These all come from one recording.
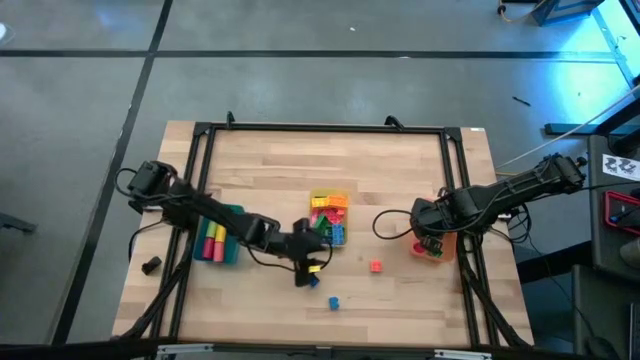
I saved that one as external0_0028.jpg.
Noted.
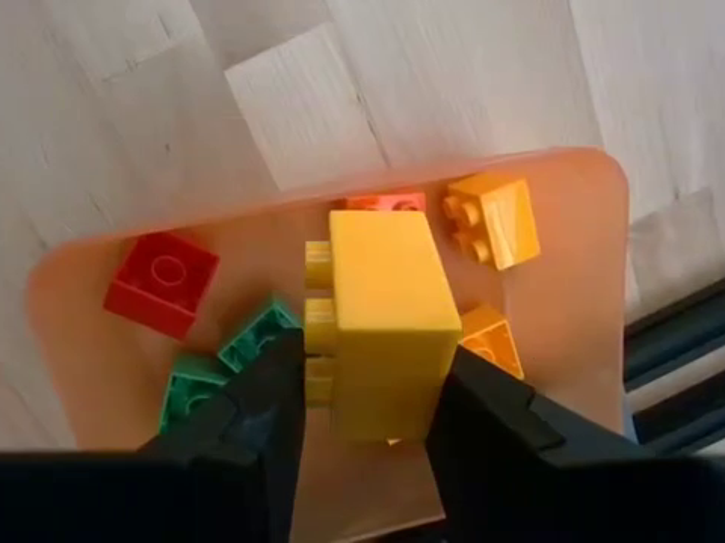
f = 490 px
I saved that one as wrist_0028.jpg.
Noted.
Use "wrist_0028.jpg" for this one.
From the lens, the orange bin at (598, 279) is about seven inches away.
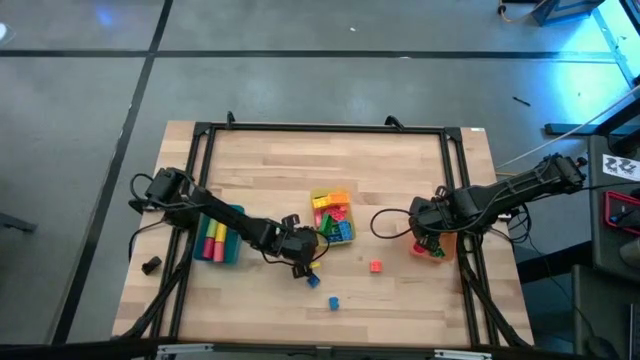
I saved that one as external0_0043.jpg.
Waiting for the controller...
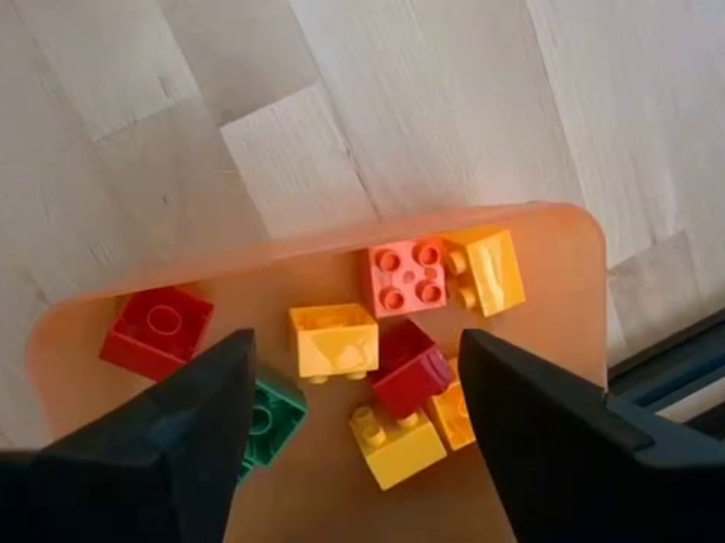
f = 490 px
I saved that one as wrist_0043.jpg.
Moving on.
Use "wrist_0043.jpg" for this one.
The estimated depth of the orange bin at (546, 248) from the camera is seven inches.
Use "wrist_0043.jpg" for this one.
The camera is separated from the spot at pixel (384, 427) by nine inches.
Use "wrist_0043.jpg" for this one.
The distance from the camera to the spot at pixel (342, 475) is nine inches.
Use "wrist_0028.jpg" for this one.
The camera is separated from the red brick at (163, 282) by seven inches.
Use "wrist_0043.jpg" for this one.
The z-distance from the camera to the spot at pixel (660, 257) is ten inches.
